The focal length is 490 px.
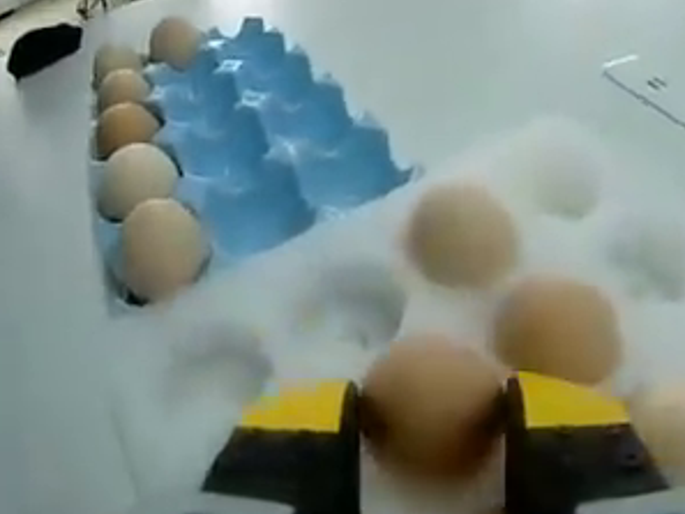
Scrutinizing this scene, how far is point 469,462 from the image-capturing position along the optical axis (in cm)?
11.1

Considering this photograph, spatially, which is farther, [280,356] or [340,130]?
[340,130]

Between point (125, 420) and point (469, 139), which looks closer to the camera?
point (125, 420)

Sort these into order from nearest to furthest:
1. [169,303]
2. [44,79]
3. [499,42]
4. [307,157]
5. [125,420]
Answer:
[125,420], [169,303], [307,157], [499,42], [44,79]

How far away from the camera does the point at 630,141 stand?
0.247 m

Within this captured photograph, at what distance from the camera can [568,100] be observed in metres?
0.279

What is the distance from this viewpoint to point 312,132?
25.0 centimetres

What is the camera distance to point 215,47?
304mm

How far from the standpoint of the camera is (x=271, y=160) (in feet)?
0.721

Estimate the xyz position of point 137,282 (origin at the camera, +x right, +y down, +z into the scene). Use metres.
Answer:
(-0.081, 0.013, 0.179)

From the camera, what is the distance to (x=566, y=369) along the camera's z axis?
0.134 m

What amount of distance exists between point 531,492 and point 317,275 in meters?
0.123

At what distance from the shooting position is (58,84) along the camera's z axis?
389 mm

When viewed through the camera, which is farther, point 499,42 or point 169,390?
point 499,42

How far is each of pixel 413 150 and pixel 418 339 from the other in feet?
0.533

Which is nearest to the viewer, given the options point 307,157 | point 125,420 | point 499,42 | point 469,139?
point 125,420

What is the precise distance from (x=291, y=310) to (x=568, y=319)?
0.093 m

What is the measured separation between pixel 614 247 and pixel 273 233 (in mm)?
139

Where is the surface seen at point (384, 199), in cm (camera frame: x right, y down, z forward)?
(1.7, -2.4, 19.7)

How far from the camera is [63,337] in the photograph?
0.207m

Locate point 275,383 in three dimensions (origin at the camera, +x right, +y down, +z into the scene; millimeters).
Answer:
(-23, 42, 156)

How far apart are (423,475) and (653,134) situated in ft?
0.828

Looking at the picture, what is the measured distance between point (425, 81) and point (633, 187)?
0.174 m
